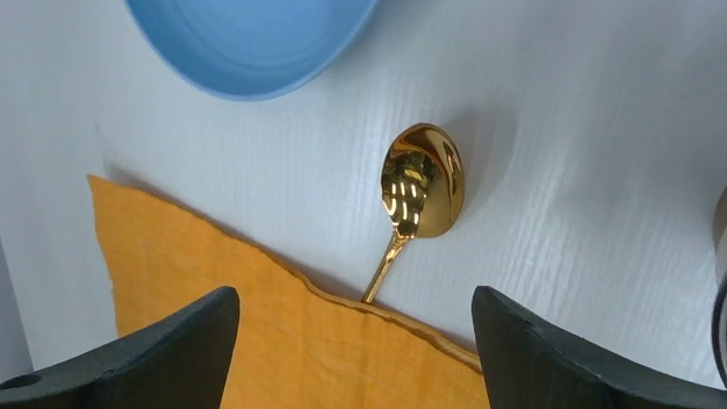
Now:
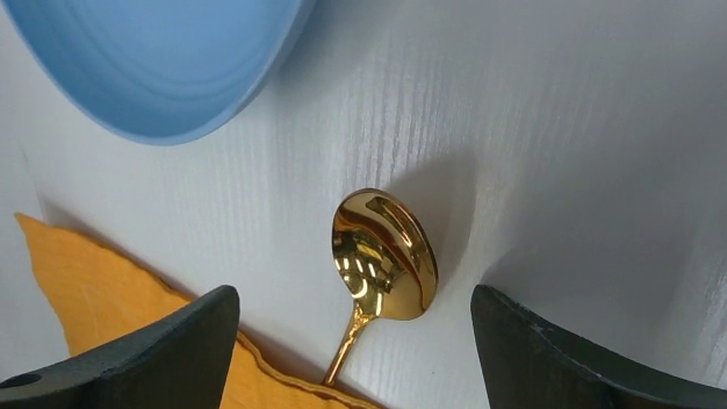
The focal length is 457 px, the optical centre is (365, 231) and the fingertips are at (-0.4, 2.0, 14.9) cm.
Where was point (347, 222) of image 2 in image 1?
[402, 149]
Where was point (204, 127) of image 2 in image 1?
[279, 90]
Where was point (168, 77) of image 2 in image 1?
[247, 52]
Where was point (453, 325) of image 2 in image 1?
[473, 238]
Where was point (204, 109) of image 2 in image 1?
[278, 77]
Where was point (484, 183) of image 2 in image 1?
[523, 120]
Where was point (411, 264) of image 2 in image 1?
[449, 179]
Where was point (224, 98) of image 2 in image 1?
[296, 70]
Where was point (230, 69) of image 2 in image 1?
[303, 48]
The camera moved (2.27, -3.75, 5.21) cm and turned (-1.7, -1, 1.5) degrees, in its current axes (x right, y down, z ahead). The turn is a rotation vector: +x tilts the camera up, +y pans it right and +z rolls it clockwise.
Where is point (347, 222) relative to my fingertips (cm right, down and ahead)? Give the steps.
In image 1: (402, 149)
Lens distortion: small
With the camera's turn undone = (402, 149) rotated by (1.7, 1, -1.5) degrees = (408, 134)
Shift in y = 134 - 222 = -88 px
Pixels from centre = 134 - 231 = -97 px
Depth = (focal length × move down - pixels from centre × move ahead) / shift = (457 × (-3.75) - (-97) × 5.21) / (-88) = (-1713.75 - (-505.37)) / (-88) = -1208.38 / (-88) = 13.7 cm
Right of the camera = (x - centre x) × depth / focal length = (347 - 365) × 13.7 / 457 = -0.5 cm
Down from the camera = (y - centre y) × depth / focal length = (222 - 231) × 13.7 / 457 = -0.3 cm
Offset = (right, down, depth) - fingertips = (-0.5, -0.3, 13.7) - (-0.4, 2.0, 14.9) = (-0.1, -2.3, -1.2) cm
Would the fingertips close on that exact spot? no
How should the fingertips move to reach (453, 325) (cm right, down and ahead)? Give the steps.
In image 1: (473, 238)
Lens distortion: small
With the camera's turn undone = (473, 238) rotated by (1.7, 1, -1.5) degrees = (481, 221)
Shift in y = 221 - 325 = -104 px
Pixels from centre = 221 - 231 = -10 px
Depth = (focal length × move down - pixels from centre × move ahead) / shift = (457 × (-3.75) - (-10) × 5.21) / (-104) = (-1713.75 - (-52.1)) / (-104) = -1661.65 / (-104) = 16.0 cm
Right of the camera = (x - centre x) × depth / focal length = (453 - 365) × 16.0 / 457 = 3.1 cm
Down from the camera = (y - centre y) × depth / focal length = (325 - 231) × 16.0 / 457 = 3.3 cm
Offset = (right, down, depth) - fingertips = (3.1, 3.3, 16.0) - (-0.4, 2.0, 14.9) = (3.5, 1.3, 1.1) cm
Would the fingertips close on that exact spot? maybe
